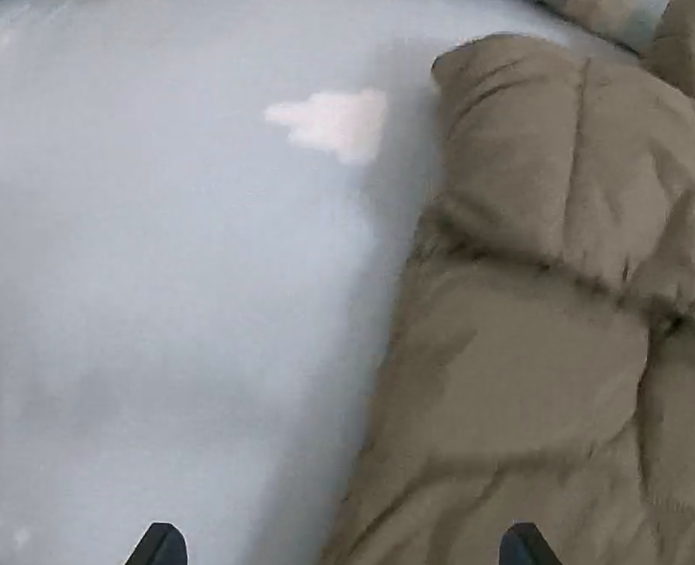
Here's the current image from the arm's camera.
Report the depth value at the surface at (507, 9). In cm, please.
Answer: 50.3 centimeters
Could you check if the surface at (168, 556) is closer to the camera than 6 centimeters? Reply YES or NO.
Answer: NO
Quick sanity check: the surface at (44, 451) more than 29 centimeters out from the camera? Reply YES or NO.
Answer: NO
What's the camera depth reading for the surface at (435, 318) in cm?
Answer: 19.2 centimeters
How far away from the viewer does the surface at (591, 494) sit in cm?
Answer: 15.0 centimeters
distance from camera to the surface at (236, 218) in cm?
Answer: 26.5 centimeters
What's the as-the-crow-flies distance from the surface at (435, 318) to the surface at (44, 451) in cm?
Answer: 16.4 centimeters
